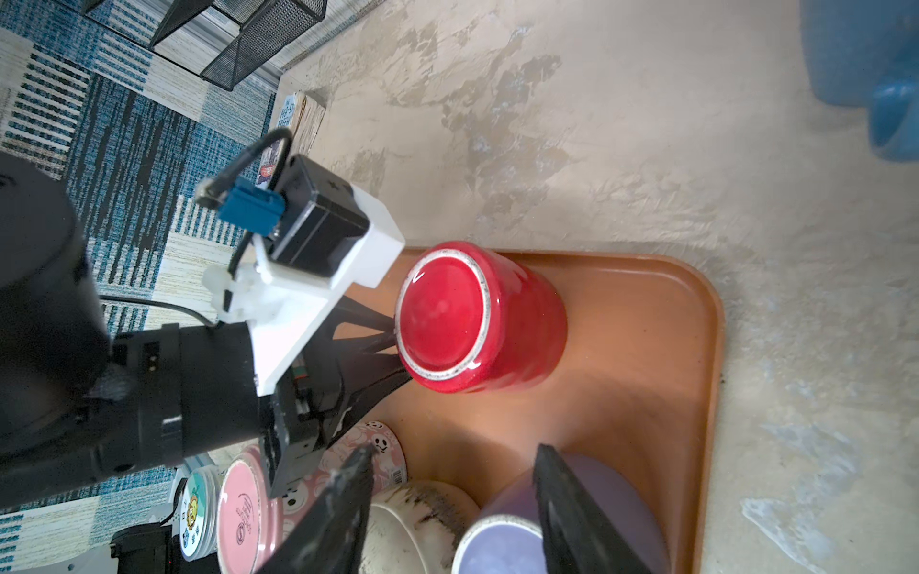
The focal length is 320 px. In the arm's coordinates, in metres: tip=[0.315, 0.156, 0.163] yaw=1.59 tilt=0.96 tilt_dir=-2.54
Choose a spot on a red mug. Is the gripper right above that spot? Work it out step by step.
Red mug: at (480, 312)
Going straight down, the gripper lands at: (591, 421)
Error right in the picture ≈ -0.024 m
Error up in the picture ≈ 0.054 m
Picture right, in the arm's axes = (cos(yaw), sin(yaw)) = (cos(1.59), sin(1.59)) = (-0.019, 1.000)
Picture up, in the arm's axes = (-sin(yaw), cos(yaw)) = (-1.000, -0.019)
Move = error right * picture right + error up * picture up = -0.024 * (-0.019, 1.000) + 0.054 * (-1.000, -0.019) = (-0.054, -0.025) m
New position = tip + move = (0.315, 0.156) + (-0.054, -0.025) = (0.261, 0.131) m
Distance to move = sqrt((-0.054)^2 + (-0.025)^2) = 0.060 m
Lined up (within 0.02 m)? 0.060 >= 0.02, so no
